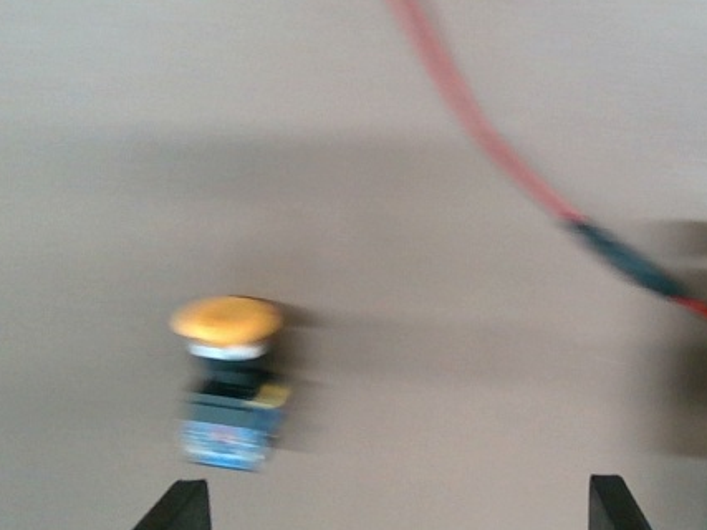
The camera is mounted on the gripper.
Input: if the hand moves 70 mm straight ahead, does it still fall short of the yellow-capped button near <216, 320>
a. Yes
b. No
Output: a.
Input: Which way to the yellow-capped button near <216, 320> from the tool tip, left or right?
a. left
b. right
Output: a.
Input: Does the robot need to move its hand up or down, as its camera sees things, to point at the yellow-capped button near <216, 320>?
a. down
b. up
Output: b.
